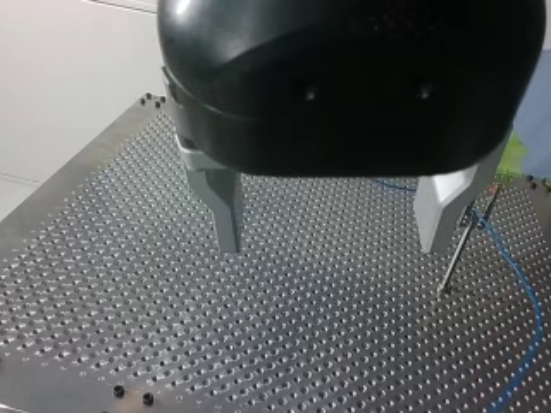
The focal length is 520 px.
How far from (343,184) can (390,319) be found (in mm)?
307

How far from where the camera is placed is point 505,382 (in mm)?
582

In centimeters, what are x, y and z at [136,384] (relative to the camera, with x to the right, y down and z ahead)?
(-13.8, 17.8, 52.1)

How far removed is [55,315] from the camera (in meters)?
0.581

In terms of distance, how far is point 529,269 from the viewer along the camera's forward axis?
2.504 feet

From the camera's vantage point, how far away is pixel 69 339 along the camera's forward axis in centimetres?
55.6

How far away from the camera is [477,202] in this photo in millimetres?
905

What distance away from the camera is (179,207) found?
2.552 feet

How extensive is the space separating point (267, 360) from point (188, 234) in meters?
0.235

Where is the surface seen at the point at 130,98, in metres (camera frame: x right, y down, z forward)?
(-0.445, -0.329, 1.630)

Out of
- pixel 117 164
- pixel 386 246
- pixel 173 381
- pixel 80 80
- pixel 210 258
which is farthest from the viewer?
pixel 80 80

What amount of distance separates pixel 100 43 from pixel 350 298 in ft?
4.000

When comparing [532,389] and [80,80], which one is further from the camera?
[80,80]

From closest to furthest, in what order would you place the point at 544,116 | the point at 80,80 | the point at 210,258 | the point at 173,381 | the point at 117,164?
the point at 173,381 → the point at 210,258 → the point at 117,164 → the point at 544,116 → the point at 80,80

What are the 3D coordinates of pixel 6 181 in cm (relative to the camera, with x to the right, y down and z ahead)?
(-97.0, -8.9, 192.6)

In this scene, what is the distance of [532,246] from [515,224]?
59 millimetres

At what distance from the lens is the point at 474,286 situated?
714 millimetres

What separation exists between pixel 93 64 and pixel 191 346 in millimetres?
1253

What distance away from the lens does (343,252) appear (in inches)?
29.14

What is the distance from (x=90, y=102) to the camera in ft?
5.465

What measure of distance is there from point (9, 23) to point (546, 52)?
4.879 ft

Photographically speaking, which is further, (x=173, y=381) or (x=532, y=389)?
(x=532, y=389)
